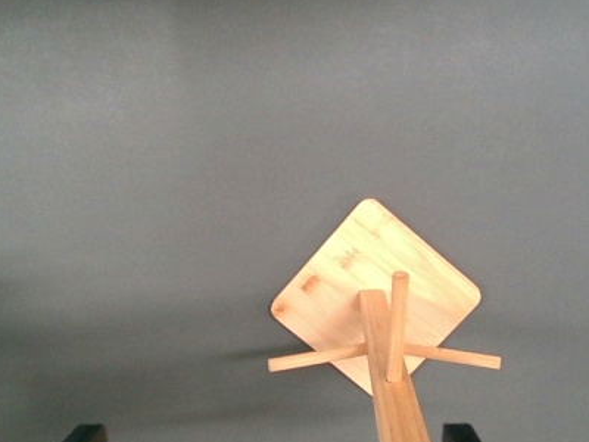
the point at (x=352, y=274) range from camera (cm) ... 58.4
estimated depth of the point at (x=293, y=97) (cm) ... 56.5
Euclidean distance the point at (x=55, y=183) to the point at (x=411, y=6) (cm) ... 39.8
